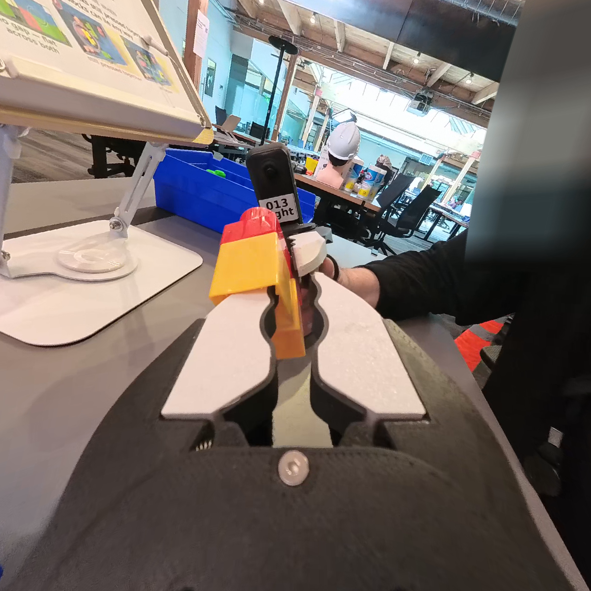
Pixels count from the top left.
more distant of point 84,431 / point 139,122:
point 139,122
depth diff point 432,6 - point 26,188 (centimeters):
255.6
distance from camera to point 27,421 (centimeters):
15.4
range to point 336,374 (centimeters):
7.2
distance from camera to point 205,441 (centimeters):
6.1
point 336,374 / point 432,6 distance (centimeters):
476.6
